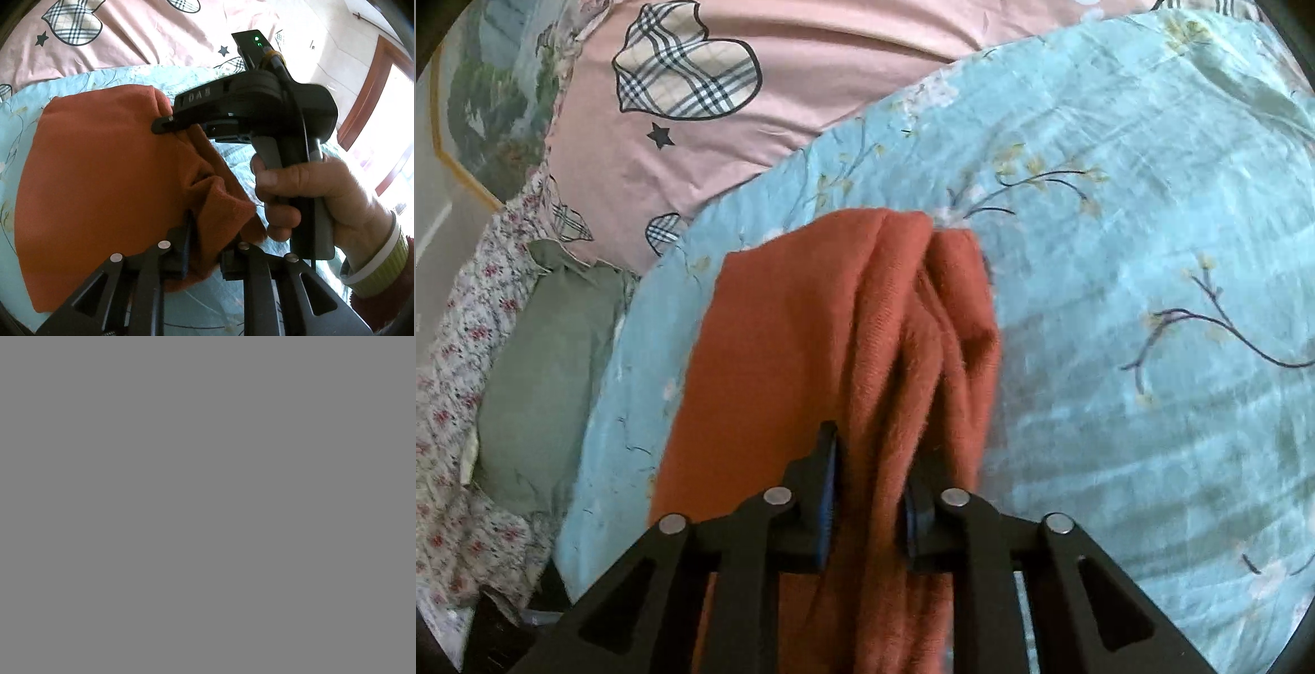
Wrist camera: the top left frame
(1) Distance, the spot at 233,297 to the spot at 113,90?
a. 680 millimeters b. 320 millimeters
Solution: b
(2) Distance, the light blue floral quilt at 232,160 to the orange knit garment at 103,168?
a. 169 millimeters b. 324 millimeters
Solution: a
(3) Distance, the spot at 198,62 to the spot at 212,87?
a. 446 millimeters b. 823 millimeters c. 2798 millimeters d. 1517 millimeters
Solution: a
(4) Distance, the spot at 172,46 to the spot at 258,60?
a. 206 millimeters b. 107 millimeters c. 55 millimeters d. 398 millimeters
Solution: d
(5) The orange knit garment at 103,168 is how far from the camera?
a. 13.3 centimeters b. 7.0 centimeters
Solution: a
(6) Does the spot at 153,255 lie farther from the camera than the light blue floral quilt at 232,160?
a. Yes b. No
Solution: b
